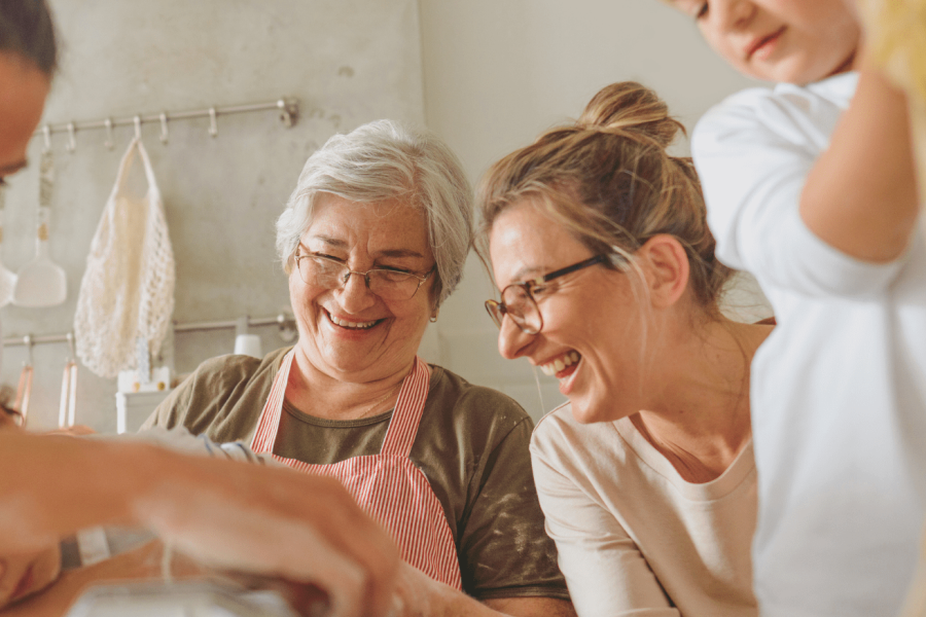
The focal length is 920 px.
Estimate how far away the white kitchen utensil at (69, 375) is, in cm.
271.7
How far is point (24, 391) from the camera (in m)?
2.693
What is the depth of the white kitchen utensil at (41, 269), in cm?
285.5
